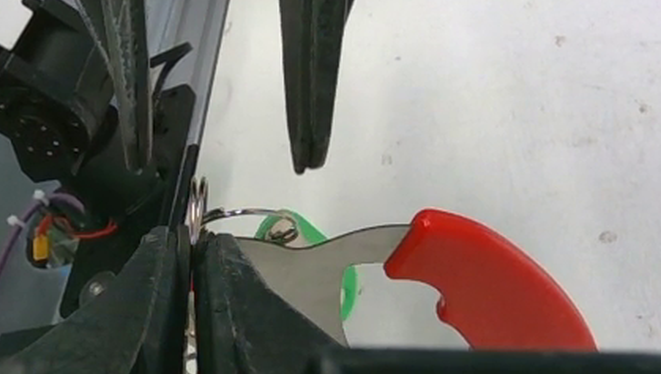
the surface at 166,297 camera range	10 cm
the surface at 89,142 depth	40 cm
proximity winner the surface at 349,366 vs the surface at 630,106	the surface at 349,366
the surface at 319,209-the surface at 639,300 closer to camera	the surface at 639,300
the surface at 355,86 observed depth	47 cm
the surface at 89,142 distance from the surface at 166,297	32 cm
